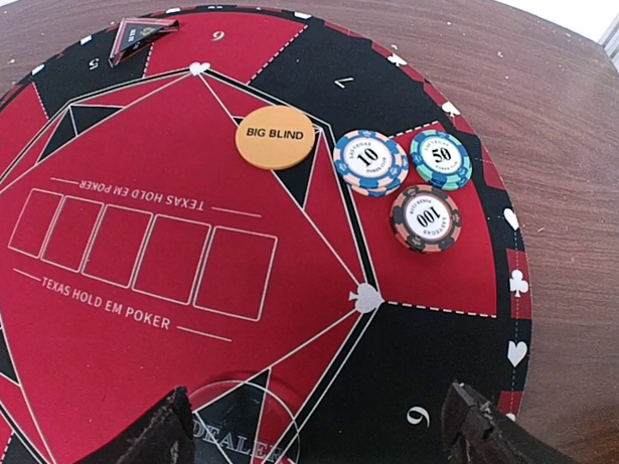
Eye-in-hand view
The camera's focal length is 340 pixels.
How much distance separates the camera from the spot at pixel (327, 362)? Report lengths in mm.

Somewhere near 157 millimetres.

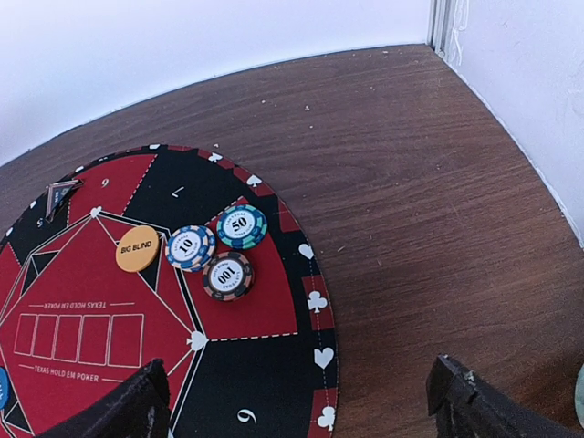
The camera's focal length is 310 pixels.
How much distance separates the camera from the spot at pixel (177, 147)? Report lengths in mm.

Somewhere near 336 millimetres.

